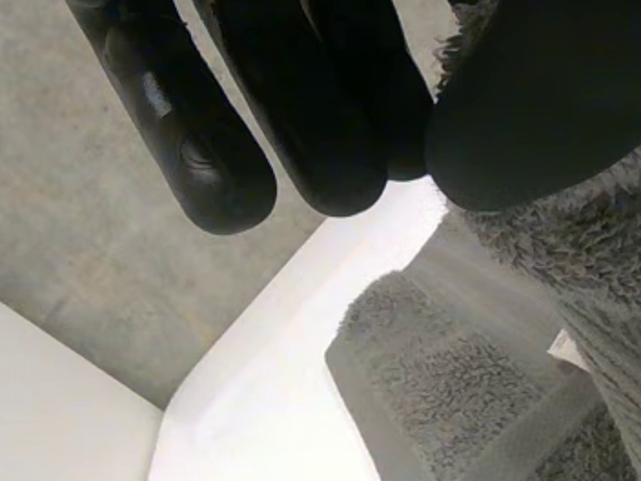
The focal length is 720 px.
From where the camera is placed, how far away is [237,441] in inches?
20.07

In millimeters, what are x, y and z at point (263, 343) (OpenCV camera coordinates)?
(-46, 86, 612)

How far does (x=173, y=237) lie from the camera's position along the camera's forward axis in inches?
28.14

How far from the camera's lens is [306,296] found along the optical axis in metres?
0.604

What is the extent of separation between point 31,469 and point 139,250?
9.15 inches

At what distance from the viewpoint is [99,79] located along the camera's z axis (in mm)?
672

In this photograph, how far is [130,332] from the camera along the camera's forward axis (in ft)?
2.413

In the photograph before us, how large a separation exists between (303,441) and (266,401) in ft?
0.314

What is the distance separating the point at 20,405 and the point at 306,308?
23.5cm

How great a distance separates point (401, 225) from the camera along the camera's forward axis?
536 mm

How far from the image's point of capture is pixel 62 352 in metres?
0.703

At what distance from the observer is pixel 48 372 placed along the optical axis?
660mm

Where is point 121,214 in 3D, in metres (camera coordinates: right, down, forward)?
(-0.185, -0.025, 0.705)

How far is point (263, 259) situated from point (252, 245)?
18 mm

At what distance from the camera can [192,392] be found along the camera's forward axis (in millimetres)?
689

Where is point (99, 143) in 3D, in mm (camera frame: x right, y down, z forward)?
(-200, -90, 686)

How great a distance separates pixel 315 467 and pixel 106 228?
15.61 inches

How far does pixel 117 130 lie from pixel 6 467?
0.302m
